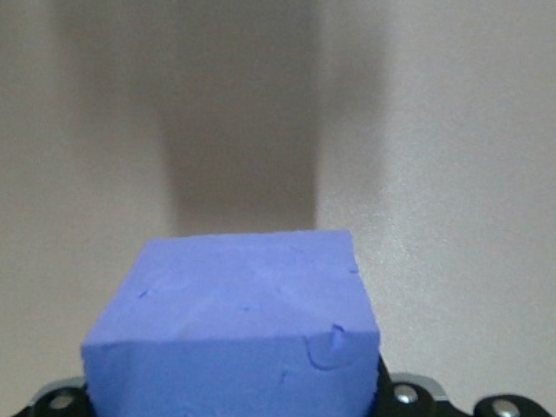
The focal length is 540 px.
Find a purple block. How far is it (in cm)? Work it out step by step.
Position in the image: (229, 354)
Endpoints: (82, 352), (377, 352)
Span in pixels = 377 - 82 = 295 px
Actual span: about 6.2 cm
Depth = focal length * actual span / span in pixels = 540 * 6.2 / 295 = 11.3 cm
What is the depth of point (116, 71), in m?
0.241
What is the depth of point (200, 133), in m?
0.242
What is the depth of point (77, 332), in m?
0.256
